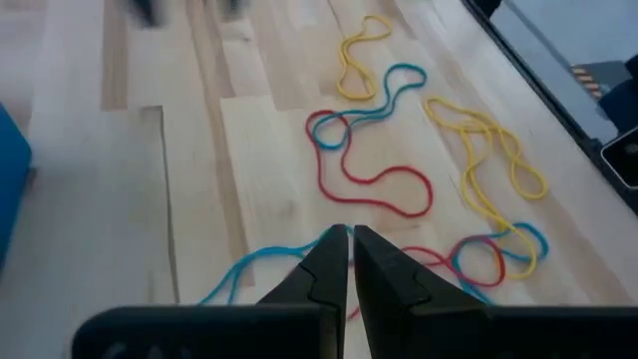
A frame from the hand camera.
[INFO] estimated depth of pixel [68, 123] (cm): 23.1
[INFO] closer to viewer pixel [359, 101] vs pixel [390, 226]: pixel [390, 226]
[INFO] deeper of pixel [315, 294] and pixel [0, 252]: pixel [0, 252]
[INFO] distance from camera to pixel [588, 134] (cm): 31.2
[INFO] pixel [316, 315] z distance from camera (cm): 3.4
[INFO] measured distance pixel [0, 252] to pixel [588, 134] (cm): 46.6
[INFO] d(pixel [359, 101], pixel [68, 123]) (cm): 22.7
